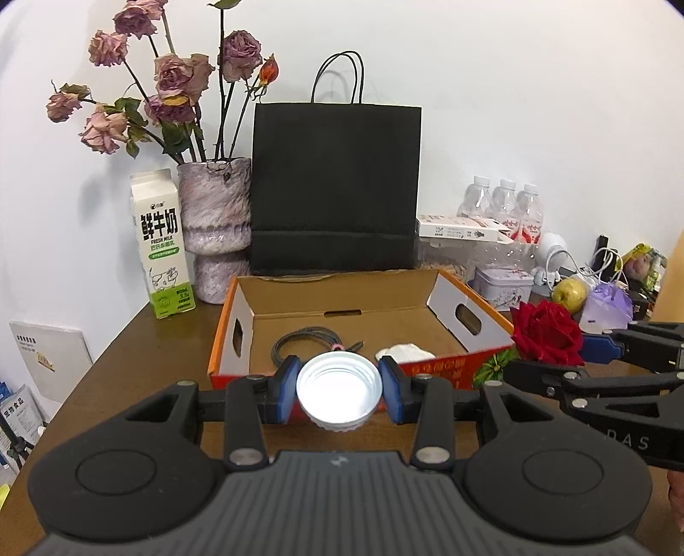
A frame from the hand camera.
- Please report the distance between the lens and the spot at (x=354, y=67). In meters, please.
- Roughly 0.443 m
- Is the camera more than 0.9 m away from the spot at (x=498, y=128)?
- Nope
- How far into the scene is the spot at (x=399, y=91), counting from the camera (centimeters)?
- Roughly 49.7 cm
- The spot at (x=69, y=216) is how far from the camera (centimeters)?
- Roughly 54.1 cm
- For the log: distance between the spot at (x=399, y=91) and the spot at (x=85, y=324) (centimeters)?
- Roughly 92.8 cm
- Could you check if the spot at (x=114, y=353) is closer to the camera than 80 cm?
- Yep
